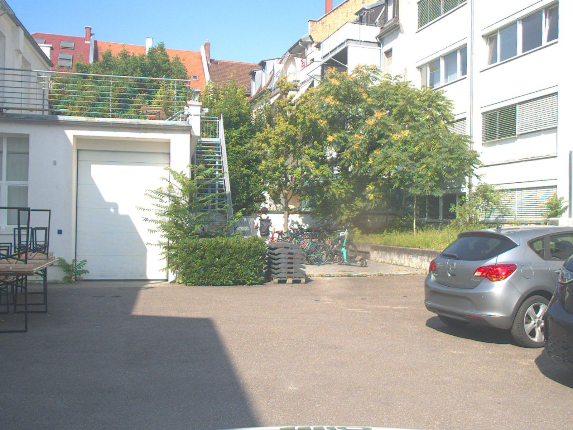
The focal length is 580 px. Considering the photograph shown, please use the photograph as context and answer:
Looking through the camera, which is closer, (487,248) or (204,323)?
(487,248)

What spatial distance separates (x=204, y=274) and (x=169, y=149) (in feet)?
13.7

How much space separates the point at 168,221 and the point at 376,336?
9.55 meters

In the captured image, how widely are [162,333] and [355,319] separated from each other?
10.2ft

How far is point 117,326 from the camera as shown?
813cm

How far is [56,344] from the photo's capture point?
271 inches

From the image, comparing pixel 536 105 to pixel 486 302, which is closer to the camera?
pixel 486 302

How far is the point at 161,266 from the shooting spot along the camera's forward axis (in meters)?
16.0

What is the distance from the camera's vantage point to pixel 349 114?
24499mm

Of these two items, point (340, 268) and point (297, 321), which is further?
point (340, 268)

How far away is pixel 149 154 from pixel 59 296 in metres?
5.74

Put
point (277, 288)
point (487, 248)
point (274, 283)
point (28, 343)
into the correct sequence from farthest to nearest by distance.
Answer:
point (274, 283)
point (277, 288)
point (487, 248)
point (28, 343)

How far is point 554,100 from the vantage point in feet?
65.7

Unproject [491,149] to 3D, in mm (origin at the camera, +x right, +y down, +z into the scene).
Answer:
(8246, -2520, 23139)

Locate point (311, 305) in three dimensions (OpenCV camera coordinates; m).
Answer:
(0.46, 1.61, 10.80)

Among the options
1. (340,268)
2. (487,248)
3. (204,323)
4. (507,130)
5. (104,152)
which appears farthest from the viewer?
(507,130)

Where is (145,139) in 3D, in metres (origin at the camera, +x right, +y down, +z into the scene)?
(-3.80, -1.93, 15.65)

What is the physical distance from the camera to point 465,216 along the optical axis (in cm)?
2074

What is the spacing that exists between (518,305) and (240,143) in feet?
68.9

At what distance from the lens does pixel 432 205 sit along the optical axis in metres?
24.1

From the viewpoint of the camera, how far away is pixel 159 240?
1602cm

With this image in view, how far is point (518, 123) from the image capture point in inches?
855

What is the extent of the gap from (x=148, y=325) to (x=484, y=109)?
19232mm
